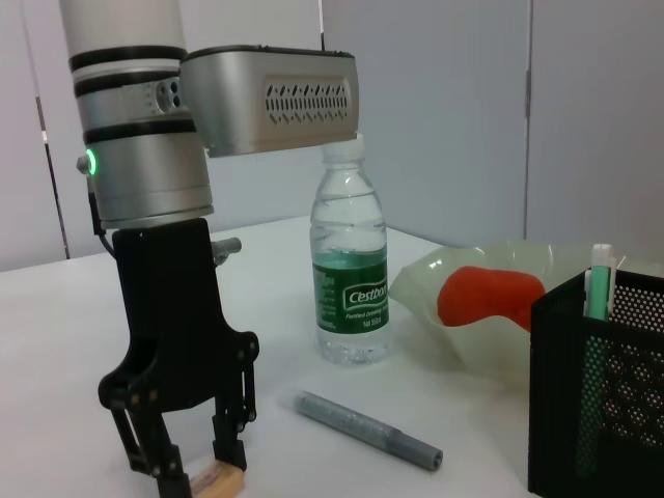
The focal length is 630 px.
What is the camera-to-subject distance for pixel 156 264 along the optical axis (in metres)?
0.29

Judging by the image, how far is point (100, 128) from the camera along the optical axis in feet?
0.94

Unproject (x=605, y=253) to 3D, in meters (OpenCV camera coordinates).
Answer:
(0.143, 0.002, 0.341)

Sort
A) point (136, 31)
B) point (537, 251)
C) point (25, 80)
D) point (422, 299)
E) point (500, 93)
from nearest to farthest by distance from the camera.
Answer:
point (136, 31) < point (422, 299) < point (537, 251) < point (500, 93) < point (25, 80)

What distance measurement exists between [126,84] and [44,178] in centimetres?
62.7

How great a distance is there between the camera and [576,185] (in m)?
0.62

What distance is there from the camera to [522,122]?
65.8 centimetres

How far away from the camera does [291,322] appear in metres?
0.59

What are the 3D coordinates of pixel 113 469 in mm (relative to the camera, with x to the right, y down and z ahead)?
(-137, 133, 384)

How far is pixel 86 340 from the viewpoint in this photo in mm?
577

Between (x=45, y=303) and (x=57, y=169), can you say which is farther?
(x=57, y=169)

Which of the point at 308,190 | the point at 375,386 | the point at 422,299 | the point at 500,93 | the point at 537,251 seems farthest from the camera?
the point at 308,190

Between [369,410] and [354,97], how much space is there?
0.719ft

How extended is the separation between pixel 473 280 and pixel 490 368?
69 millimetres

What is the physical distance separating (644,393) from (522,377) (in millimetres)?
163

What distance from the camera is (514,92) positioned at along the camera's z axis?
0.66 metres

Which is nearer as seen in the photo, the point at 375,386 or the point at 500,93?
the point at 375,386

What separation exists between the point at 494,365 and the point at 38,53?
26.84 inches

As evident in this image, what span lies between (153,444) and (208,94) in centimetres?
16.4

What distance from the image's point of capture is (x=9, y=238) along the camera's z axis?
831mm

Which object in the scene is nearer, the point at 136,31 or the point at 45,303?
the point at 136,31

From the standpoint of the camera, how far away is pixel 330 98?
301 mm

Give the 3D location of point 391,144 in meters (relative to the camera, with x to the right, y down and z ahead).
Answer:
(0.072, -0.145, 0.864)
